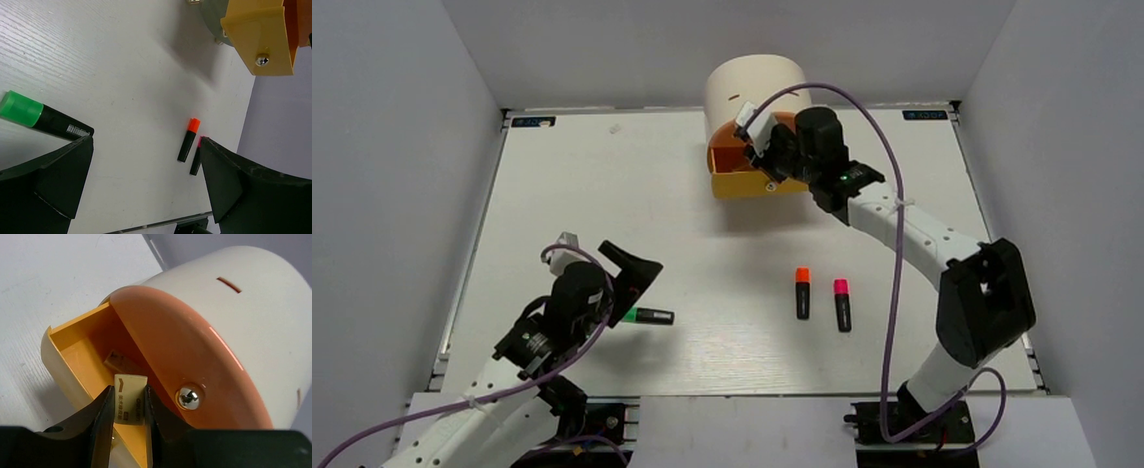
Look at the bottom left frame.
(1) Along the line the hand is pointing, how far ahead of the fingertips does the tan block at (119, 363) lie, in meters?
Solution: 0.085 m
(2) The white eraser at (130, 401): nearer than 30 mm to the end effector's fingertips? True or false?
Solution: true
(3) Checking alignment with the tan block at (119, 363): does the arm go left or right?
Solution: left
